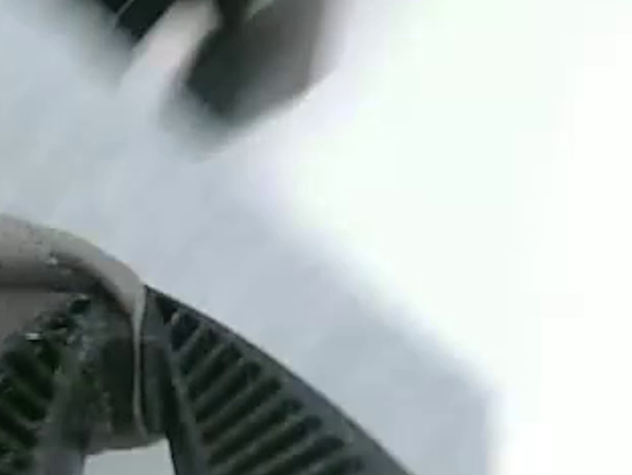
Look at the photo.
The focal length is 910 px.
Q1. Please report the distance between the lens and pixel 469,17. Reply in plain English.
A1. Pixel 469,17 sits 94.5 cm from the camera.

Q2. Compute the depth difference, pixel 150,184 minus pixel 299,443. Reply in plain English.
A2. The depth offset of pixel 150,184 relative to pixel 299,443 is 38.3 cm.

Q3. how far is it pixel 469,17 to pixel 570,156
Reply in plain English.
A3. Going straight from pixel 469,17 to pixel 570,156 covers 25.1 cm.

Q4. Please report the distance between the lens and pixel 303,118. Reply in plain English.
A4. From the viewpoint of this photo, pixel 303,118 is 105.9 cm away.

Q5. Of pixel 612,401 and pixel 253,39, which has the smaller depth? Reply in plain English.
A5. Depth-wise, of pixel 612,401 and pixel 253,39, the nearer is pixel 612,401.

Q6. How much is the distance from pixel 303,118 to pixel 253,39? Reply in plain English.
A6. The distance of pixel 303,118 from pixel 253,39 is about 26.1 cm.

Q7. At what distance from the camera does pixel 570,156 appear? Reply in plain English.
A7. The image puts pixel 570,156 at a depth of 75.5 cm.

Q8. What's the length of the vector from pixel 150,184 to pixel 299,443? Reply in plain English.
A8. A straight line from pixel 150,184 to pixel 299,443 would be 39.6 cm long.

